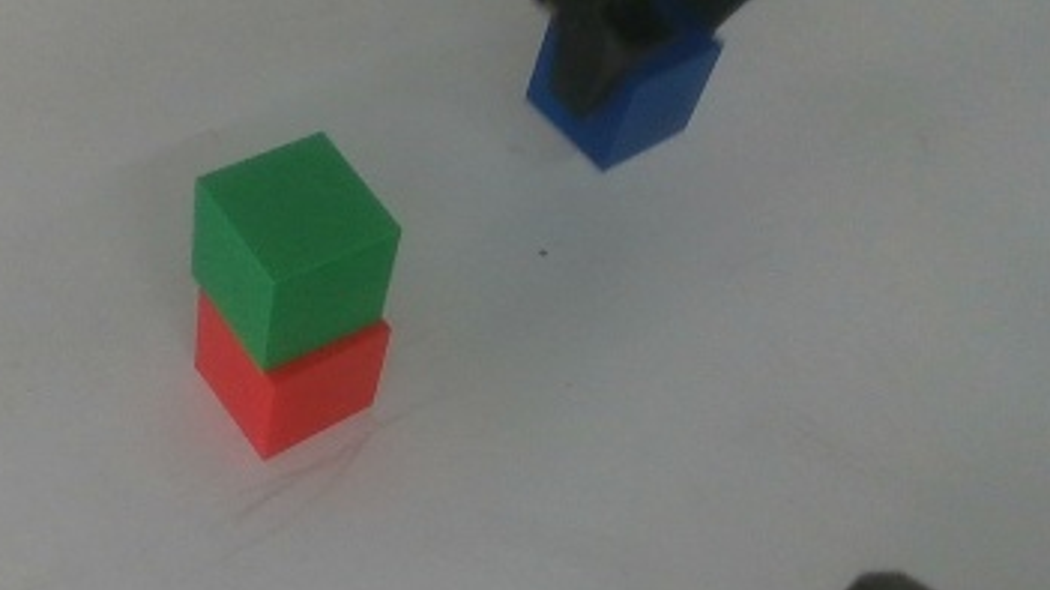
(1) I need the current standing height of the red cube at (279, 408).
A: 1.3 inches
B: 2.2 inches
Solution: B: 2.2 inches
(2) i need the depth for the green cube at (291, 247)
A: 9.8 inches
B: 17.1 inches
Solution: B: 17.1 inches
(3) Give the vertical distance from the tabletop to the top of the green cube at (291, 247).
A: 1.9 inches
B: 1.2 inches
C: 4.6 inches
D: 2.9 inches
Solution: C: 4.6 inches
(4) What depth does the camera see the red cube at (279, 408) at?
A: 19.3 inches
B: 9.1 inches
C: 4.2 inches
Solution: A: 19.3 inches
